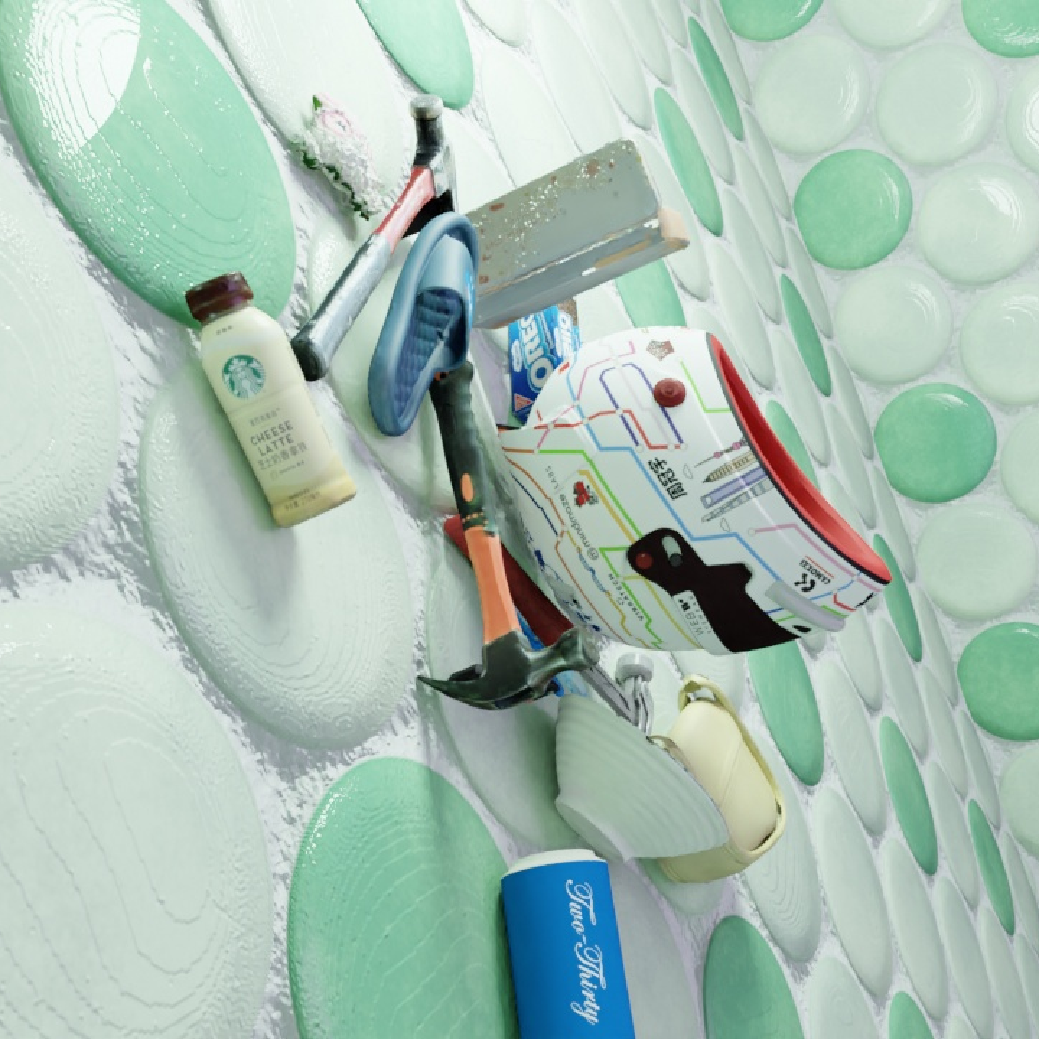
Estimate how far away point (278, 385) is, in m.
0.822
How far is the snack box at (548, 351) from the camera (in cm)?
132.7
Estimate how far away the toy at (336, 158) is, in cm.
108.9
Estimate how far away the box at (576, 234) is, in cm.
121.6
